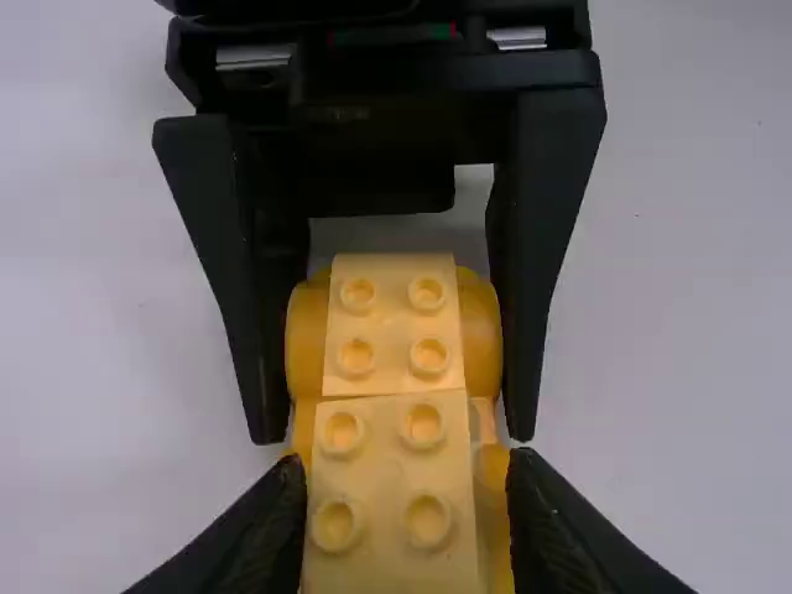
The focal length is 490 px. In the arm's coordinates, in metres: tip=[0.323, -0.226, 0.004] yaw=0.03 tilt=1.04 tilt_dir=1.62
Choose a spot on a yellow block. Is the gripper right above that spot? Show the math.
Yellow block: pixel (392, 464)
Going straight down, the gripper lands at: (409, 477)
Gap right in the image ≈ -0.003 m
Gap up in the image ≈ 0.001 m
Image right, in the arm's axes = (cos(yaw), sin(yaw)) = (cos(0.03), sin(0.03)) = (1.000, 0.030)
Image up, in the arm's axes = (-sin(yaw), cos(yaw)) = (-0.030, 1.000)
Move = gap right * image right + gap up * image up = -0.003 * (1.000, 0.030) + 0.001 * (-0.030, 1.000) = (-0.003, 0.001) m
Goal = tip + move = (0.323, -0.226) + (-0.003, 0.001) = (0.320, -0.225) m
Distance to move = sqrt((-0.003)^2 + 0.001^2) = 0.003 m
Lined up (within 0.02 m)? 0.003 < 0.02, so yes
